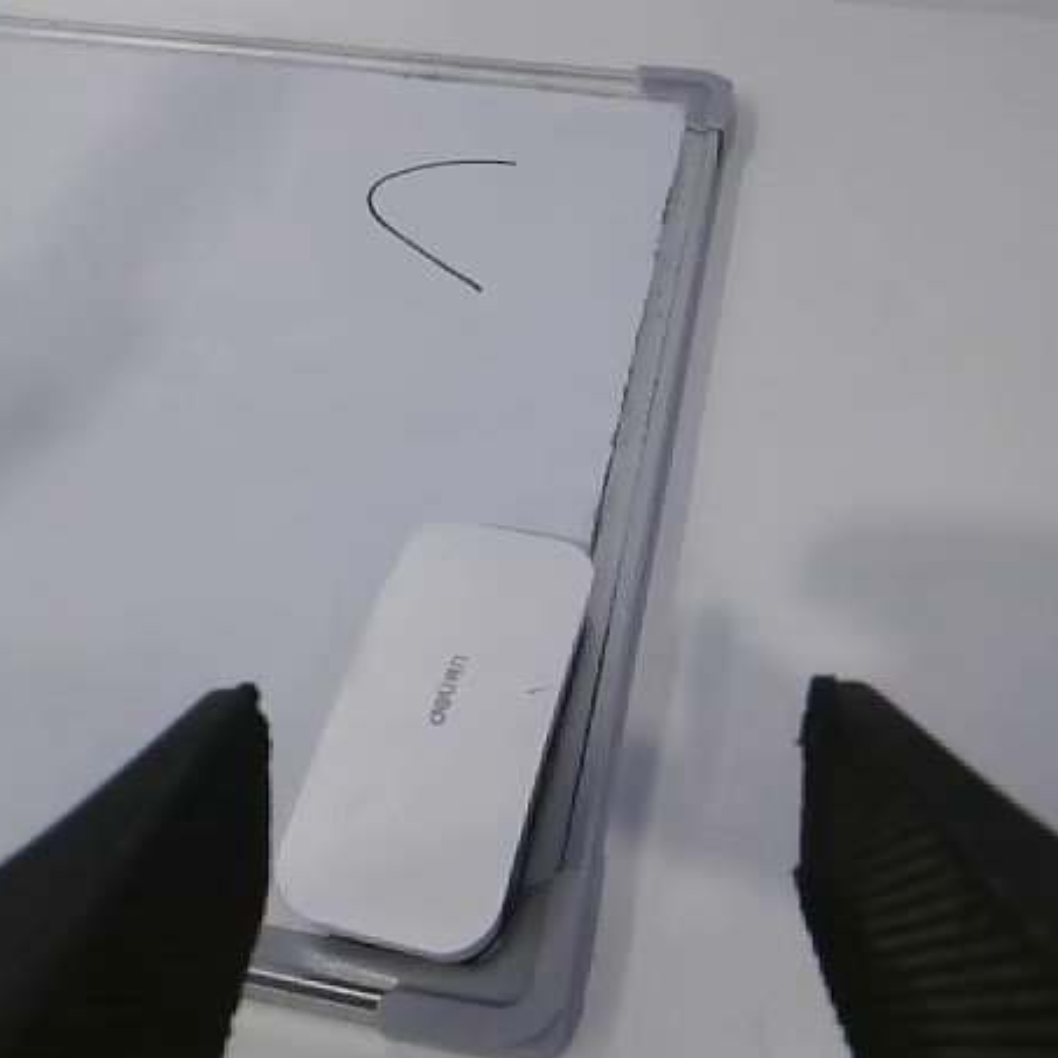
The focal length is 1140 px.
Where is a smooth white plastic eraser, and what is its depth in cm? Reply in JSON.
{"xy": [402, 841], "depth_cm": 30.6}
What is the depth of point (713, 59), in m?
0.566
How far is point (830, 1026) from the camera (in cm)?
30.7
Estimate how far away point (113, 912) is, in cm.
8.0
